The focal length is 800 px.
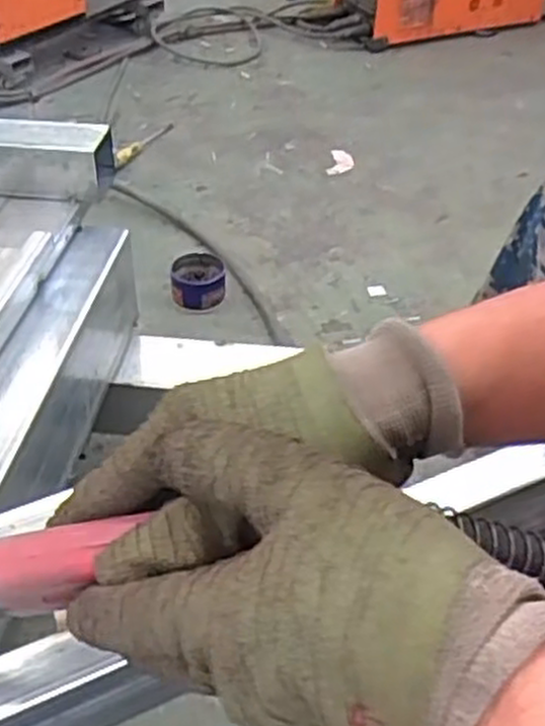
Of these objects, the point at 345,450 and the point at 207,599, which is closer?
the point at 207,599

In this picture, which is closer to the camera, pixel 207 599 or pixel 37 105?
pixel 207 599

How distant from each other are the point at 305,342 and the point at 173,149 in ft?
1.80

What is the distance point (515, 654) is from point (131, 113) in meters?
1.43

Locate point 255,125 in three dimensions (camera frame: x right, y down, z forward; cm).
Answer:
(-3.1, -46.0, 151.9)

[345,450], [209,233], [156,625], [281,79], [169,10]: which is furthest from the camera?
[169,10]

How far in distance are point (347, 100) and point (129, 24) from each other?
55.6 cm

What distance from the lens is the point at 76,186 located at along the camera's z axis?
75.9 centimetres

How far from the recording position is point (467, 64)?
176.2cm

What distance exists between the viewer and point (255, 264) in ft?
3.90

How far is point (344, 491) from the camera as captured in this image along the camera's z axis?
9.90 inches

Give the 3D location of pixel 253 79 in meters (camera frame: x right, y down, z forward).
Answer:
(-0.039, -0.605, 1.668)

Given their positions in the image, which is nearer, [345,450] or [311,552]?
[311,552]

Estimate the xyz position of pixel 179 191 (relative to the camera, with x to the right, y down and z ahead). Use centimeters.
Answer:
(-15.6, -28.8, 132.5)

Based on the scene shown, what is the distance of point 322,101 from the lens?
159.1cm

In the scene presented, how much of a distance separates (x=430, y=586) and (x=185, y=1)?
1.94m

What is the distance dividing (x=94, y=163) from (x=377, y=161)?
0.80 metres

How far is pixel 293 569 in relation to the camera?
240 mm

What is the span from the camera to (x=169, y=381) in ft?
2.64

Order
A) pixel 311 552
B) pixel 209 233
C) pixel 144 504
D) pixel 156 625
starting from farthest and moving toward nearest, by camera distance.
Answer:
pixel 209 233 > pixel 144 504 > pixel 156 625 > pixel 311 552

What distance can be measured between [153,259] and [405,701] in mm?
1005

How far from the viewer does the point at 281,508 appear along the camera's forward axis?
0.828 ft

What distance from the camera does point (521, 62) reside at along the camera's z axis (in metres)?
1.77
